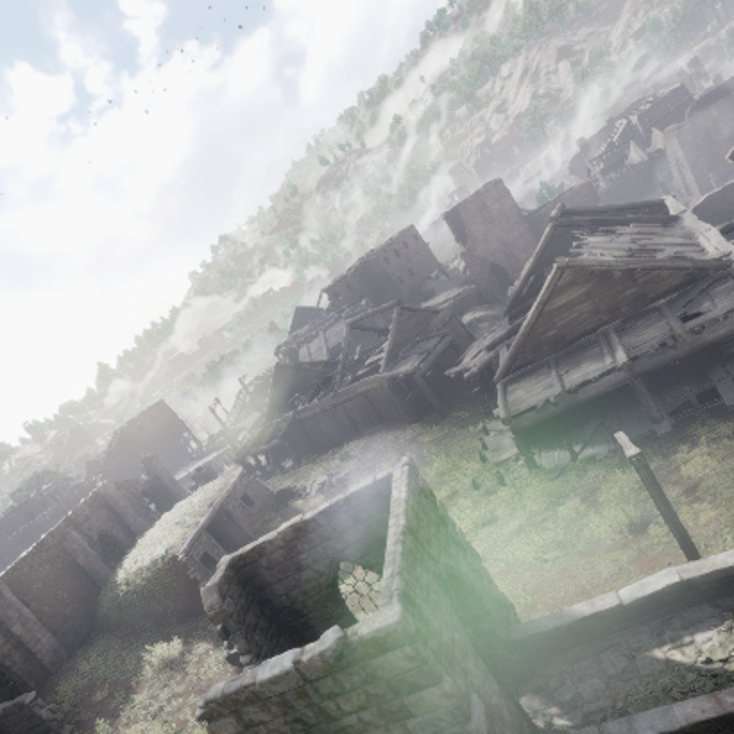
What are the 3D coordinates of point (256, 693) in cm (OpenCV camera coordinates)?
(-181, 541, 865)

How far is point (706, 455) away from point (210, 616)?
1558cm

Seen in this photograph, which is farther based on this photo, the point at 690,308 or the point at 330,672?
the point at 690,308

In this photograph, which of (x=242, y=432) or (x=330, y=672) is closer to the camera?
(x=330, y=672)

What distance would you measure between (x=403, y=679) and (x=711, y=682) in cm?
583

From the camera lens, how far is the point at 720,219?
41.6 meters

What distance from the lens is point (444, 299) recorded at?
57.1 m

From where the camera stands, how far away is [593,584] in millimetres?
15406

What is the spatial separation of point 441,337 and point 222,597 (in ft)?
86.3

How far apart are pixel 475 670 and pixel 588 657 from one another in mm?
4051

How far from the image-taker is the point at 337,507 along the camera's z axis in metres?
13.8

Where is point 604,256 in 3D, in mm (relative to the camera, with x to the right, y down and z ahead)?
(8890, -3973, 24235)

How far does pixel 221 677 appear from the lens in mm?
18580

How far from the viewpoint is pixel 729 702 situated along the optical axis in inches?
366

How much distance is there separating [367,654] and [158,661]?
16.3m

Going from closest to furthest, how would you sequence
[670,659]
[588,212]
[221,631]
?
[670,659]
[221,631]
[588,212]

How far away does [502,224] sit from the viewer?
5525 centimetres

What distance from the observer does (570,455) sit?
75.8 ft

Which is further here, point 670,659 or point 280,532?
point 280,532

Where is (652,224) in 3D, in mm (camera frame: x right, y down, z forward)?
(12722, -6148, 29251)

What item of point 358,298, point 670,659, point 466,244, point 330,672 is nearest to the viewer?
point 330,672

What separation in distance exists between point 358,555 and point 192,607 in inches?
495

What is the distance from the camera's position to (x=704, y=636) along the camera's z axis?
11.5 metres
